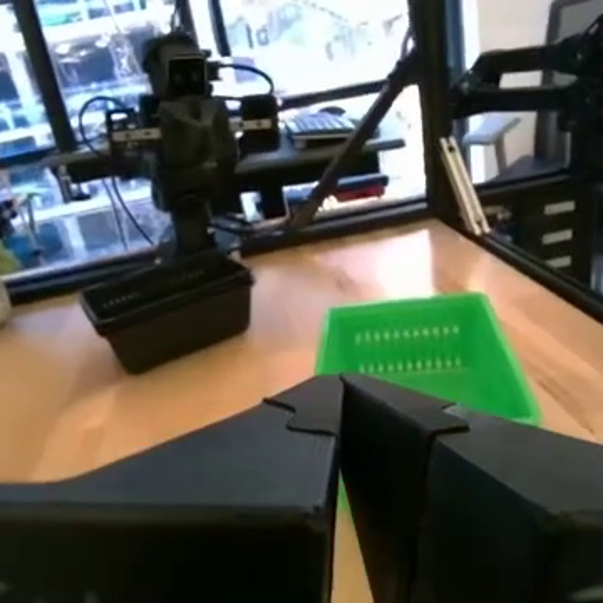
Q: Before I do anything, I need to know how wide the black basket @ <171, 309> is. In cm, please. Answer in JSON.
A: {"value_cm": 15.0}
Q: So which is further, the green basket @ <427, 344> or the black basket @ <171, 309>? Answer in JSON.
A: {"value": "black basket"}
